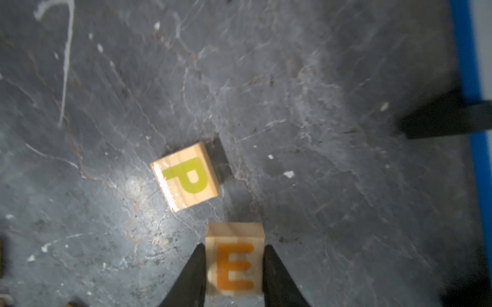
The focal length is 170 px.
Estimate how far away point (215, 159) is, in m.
0.11
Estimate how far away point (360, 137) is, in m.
0.11
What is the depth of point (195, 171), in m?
0.10
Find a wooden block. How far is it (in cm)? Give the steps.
Pixel: (234, 241)
Edges: (206, 259), (262, 259)
Apparent size = 262 - 206 = 56 px
Physical size ~ 2.7 cm
Distance from the camera = focal length * physical size / apparent size = 170 * 2.7 / 56 = 8.2 cm
